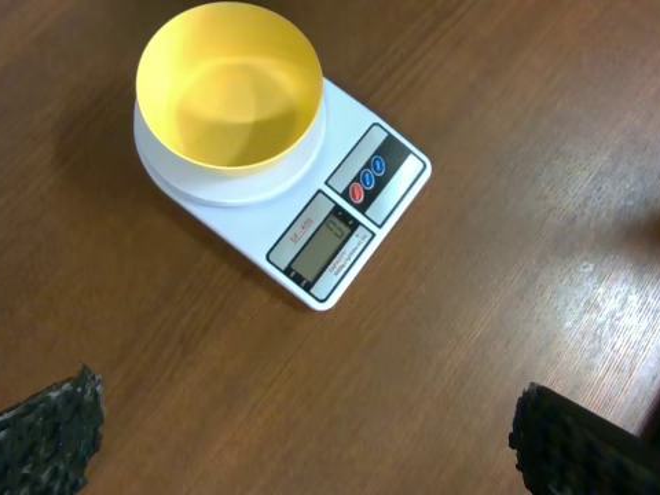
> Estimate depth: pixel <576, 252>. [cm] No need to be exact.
38 cm
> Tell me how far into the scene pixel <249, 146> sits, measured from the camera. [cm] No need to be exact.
32 cm
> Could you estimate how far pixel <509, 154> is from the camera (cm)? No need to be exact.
39 cm
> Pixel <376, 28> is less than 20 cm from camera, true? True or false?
false
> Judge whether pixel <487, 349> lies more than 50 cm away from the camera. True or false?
false
